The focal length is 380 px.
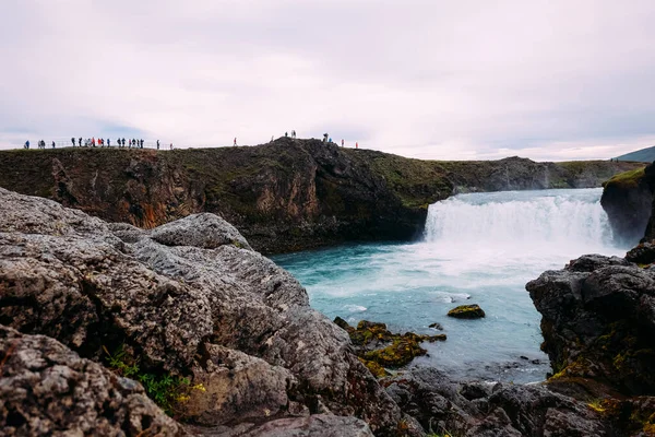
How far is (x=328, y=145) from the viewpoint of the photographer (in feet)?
220

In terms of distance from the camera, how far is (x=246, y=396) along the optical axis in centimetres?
521

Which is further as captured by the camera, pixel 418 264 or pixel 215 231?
pixel 418 264

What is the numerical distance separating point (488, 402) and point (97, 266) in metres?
9.74

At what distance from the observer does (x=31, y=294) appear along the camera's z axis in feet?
13.3

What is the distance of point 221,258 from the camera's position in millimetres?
8711

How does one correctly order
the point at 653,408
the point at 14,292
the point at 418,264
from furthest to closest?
the point at 418,264 > the point at 653,408 > the point at 14,292

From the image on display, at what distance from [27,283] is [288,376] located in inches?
143

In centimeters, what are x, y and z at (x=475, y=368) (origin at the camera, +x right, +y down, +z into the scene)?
(759, 770, 1927)

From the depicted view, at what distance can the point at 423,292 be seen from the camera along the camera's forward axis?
3344cm

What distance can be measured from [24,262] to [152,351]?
1.76 metres

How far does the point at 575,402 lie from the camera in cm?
855

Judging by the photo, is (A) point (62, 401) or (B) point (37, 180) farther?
(B) point (37, 180)

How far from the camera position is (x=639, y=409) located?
761 cm

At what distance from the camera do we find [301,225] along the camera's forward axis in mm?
60250

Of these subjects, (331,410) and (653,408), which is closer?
(331,410)

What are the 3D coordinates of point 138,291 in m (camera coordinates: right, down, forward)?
(-2.50, 0.96, 4.96)

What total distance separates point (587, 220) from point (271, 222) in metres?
44.1

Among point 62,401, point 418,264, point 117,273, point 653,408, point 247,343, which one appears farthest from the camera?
point 418,264

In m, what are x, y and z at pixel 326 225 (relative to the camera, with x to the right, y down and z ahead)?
(-0.09, 1.19, 63.03)

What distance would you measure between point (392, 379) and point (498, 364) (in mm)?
11216

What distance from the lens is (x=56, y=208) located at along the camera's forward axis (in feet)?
24.8

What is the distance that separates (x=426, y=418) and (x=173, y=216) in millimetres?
46115
